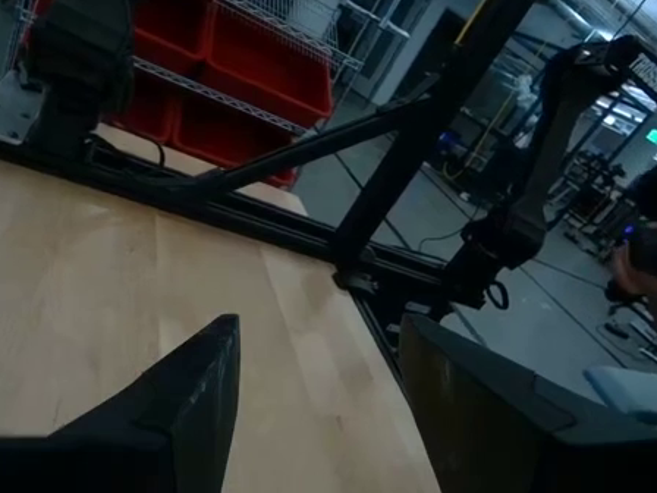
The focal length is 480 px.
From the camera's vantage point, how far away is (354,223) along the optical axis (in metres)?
0.619

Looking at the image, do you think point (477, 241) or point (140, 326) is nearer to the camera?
point (140, 326)

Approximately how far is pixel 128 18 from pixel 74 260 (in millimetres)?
231

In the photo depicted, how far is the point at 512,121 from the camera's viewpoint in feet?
17.309

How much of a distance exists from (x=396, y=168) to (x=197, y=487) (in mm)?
544

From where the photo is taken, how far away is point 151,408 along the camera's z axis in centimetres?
6.1

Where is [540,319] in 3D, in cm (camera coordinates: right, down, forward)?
(153.9, 53.3, 363.6)

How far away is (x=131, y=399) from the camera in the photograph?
0.063 metres

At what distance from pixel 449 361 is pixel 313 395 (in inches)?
13.45

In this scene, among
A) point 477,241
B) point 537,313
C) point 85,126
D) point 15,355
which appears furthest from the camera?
point 537,313

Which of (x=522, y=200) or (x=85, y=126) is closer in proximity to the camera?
(x=85, y=126)

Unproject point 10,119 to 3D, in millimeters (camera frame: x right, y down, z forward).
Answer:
(-325, -131, 453)

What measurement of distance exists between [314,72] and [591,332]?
10.729 ft

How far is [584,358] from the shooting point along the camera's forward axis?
3.428 meters

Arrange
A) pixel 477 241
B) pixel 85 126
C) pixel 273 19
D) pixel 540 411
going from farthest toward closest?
pixel 273 19 > pixel 477 241 > pixel 85 126 > pixel 540 411

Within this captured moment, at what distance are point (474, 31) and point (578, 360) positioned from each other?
11.020 ft

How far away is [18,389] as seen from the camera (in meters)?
0.261

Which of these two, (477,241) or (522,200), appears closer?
(522,200)

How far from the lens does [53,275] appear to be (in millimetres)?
350

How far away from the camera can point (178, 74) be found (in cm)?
169.5

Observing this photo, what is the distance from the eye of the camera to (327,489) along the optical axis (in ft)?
1.086

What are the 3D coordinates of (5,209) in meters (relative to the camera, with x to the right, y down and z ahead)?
(-0.278, -0.032, 0.379)

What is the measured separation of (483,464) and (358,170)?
12.168 ft
